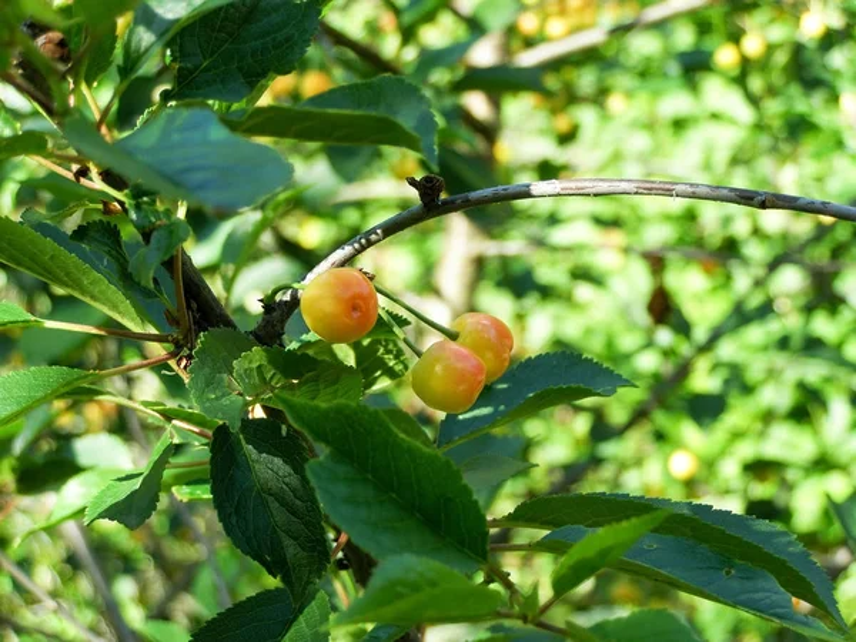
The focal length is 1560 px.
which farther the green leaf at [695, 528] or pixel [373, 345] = Pixel [373, 345].
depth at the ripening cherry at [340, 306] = 37 cm.
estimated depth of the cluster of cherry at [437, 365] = 40 cm.
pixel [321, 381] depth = 37 cm.
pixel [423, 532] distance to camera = 33 cm.
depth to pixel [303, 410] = 33 cm.
